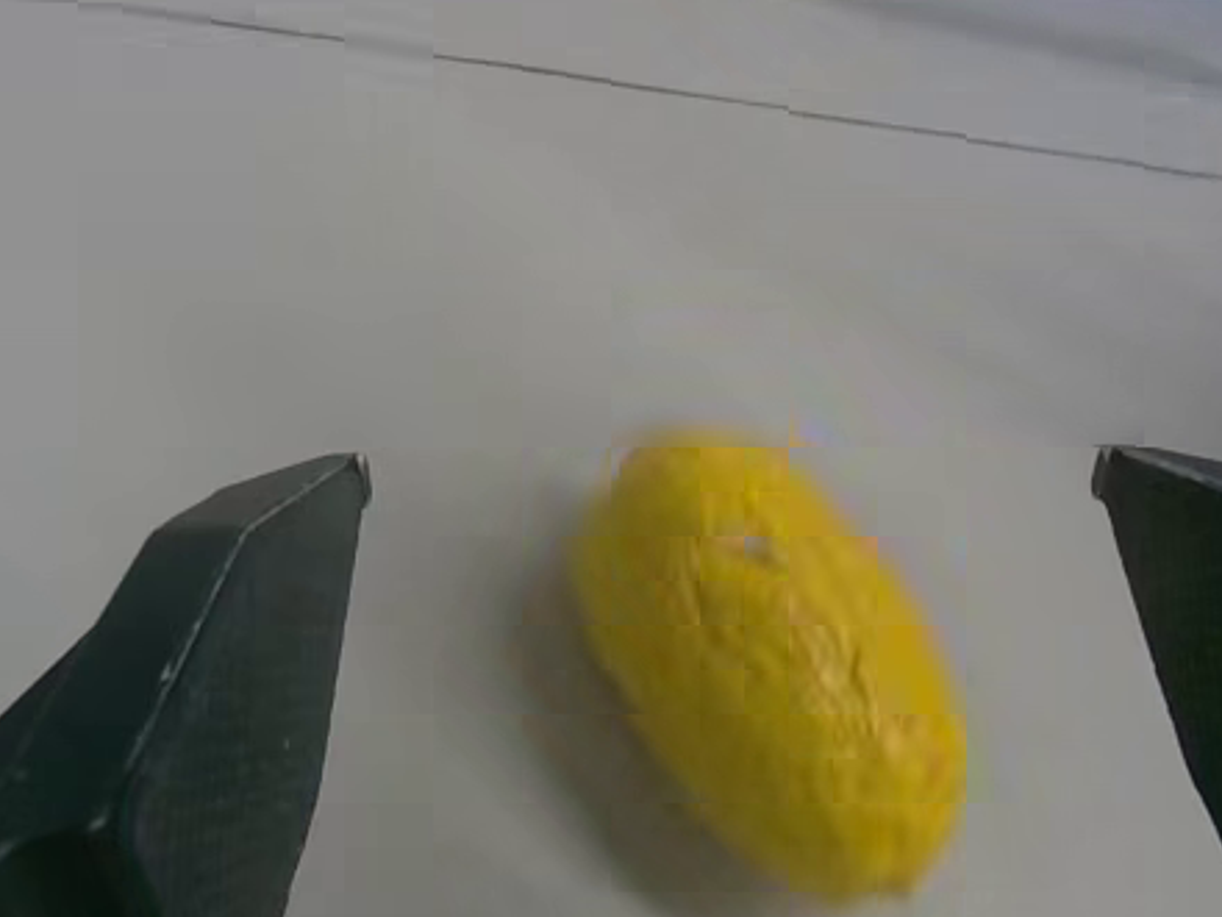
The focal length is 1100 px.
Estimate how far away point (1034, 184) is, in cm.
29.7
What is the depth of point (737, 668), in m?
0.146
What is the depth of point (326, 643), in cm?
8.8
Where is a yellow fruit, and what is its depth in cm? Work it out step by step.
Position in the image: (762, 640)
Edges: (626, 460), (924, 869)
Apparent size = √((924 − 626)² + (869 − 460)²) = 506 px
Physical size ≈ 7.0 cm
Distance = focal length × physical size / apparent size = 1100 × 7.0 / 506 = 15.2 cm
